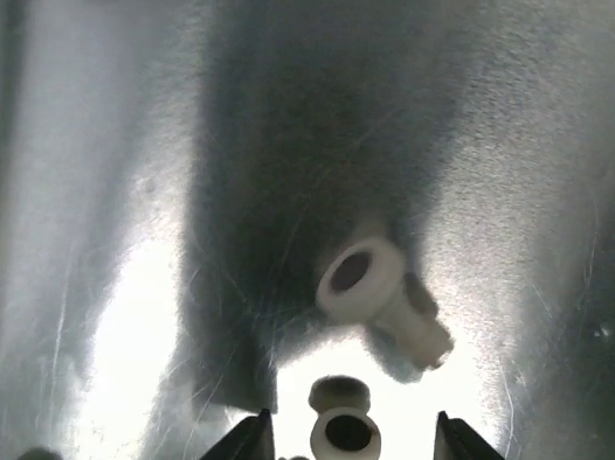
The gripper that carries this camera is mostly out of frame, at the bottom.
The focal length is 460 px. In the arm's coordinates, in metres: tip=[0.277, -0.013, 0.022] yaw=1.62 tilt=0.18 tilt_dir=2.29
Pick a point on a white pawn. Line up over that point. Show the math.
White pawn: at (363, 285)
Where the gripper would land: (355, 441)
Error right in the image ≈ 0.003 m
Error up in the image ≈ 0.031 m
Image right, in the arm's axes = (cos(yaw), sin(yaw)) = (cos(1.62), sin(1.62)) = (-0.049, 0.999)
Image up, in the arm's axes = (-sin(yaw), cos(yaw)) = (-0.999, -0.049)
Move = error right × image right + error up × image up = 0.003 × (-0.049, 0.999) + 0.031 × (-0.999, -0.049) = (-0.031, 0.001) m
New position = tip + move = (0.277, -0.013) + (-0.031, 0.001) = (0.246, -0.012) m
Length of the move = √((-0.031)² + 0.001²) = 0.031 m
Lined up already (within 0.02 m)? 0.031 ≥ 0.02, so no
